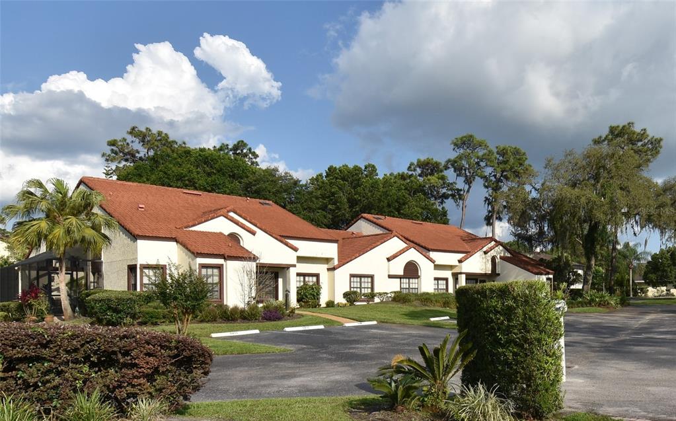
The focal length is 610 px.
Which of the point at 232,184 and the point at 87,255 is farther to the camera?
the point at 232,184

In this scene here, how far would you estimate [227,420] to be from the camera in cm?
859

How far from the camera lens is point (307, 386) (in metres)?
11.8

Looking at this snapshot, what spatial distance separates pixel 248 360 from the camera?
15500 millimetres

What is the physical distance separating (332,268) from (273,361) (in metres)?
22.9

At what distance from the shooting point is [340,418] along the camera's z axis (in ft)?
28.5

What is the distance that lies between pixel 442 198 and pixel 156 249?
152 ft

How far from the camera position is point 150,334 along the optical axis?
27.1 feet

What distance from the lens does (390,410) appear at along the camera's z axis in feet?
29.8

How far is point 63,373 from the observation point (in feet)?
25.3

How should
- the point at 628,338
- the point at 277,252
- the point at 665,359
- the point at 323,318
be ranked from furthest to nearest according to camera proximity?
the point at 277,252 > the point at 323,318 > the point at 628,338 > the point at 665,359

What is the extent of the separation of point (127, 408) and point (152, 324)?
56.5ft

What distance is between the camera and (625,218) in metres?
41.2

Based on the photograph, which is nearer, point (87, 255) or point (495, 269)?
point (87, 255)

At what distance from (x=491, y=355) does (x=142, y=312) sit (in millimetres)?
18648

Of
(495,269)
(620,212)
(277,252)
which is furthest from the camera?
(495,269)

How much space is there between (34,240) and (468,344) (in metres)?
22.8

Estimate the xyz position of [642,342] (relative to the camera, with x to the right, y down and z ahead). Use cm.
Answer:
(965, 419, 1919)

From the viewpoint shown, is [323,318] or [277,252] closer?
[323,318]

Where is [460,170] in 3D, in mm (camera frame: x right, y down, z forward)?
(14071, -4640, 69688)

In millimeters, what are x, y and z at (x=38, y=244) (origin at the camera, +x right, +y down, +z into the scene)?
(-13419, 1511, 27141)

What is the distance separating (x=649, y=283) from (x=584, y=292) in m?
34.7

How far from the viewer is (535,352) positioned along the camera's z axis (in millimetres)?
8430
